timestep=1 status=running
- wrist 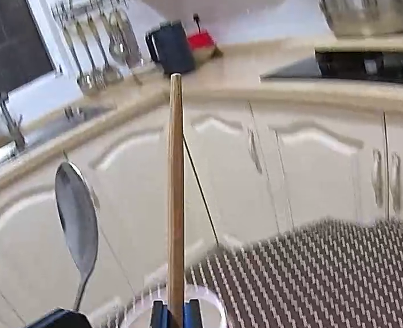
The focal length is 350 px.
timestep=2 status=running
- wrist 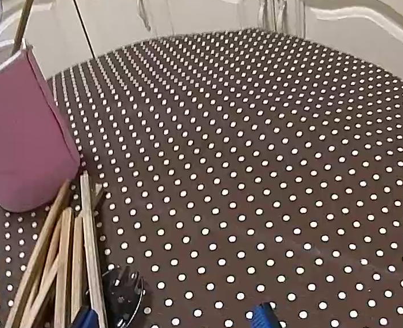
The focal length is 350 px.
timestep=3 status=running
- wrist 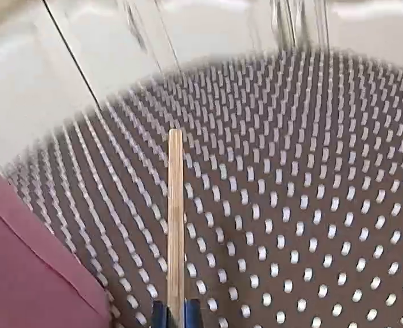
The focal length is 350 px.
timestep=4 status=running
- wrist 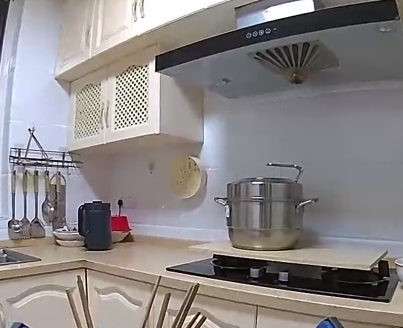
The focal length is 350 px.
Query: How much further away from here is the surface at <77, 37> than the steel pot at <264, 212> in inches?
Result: 25.8 inches
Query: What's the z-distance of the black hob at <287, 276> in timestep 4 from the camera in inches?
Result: 38.2 inches
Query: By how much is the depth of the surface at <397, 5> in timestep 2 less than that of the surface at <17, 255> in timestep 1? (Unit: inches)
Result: 19.4 inches
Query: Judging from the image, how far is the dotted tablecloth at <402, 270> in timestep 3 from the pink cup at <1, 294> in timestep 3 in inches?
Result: 6.8 inches
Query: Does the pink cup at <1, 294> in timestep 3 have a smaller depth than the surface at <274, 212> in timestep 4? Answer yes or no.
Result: yes
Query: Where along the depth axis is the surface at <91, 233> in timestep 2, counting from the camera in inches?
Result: 7.7 inches
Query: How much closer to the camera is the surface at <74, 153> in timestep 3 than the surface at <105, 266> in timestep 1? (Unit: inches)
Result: 36.2 inches
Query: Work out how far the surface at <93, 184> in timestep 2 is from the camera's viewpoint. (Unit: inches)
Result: 9.7 inches
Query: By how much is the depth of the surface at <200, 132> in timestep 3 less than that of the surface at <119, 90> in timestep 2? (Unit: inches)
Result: 3.4 inches
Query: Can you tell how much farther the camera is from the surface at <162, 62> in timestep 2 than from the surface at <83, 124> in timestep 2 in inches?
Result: 2.7 inches
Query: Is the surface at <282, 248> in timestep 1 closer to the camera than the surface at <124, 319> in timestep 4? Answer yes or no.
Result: yes
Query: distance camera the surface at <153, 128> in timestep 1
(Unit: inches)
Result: 48.9 inches
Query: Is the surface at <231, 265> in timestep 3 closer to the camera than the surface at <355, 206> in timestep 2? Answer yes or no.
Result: yes
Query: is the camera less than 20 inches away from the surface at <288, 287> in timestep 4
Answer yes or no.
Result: no
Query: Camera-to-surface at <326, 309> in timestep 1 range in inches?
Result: 12.7 inches
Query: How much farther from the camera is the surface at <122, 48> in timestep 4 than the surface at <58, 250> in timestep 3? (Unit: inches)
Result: 58.3 inches
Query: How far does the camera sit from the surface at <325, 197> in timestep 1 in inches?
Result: 34.6 inches
